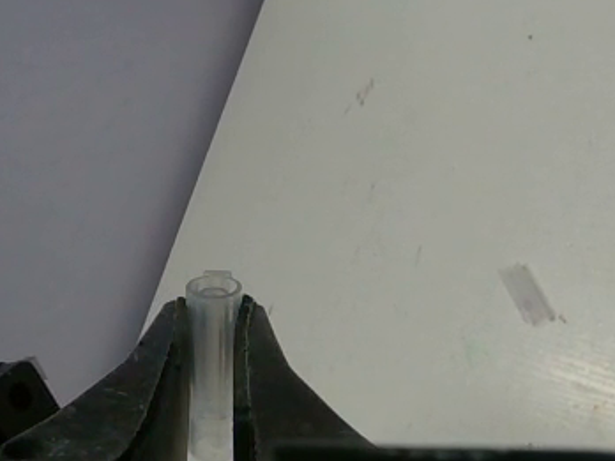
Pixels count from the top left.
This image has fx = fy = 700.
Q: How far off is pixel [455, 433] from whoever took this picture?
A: 449 millimeters.
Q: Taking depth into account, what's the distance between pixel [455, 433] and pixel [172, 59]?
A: Just about 557 millimeters.
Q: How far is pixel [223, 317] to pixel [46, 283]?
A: I'd say 668 millimeters.
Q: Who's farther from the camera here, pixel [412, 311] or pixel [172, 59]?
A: Pixel [172, 59] is further away.
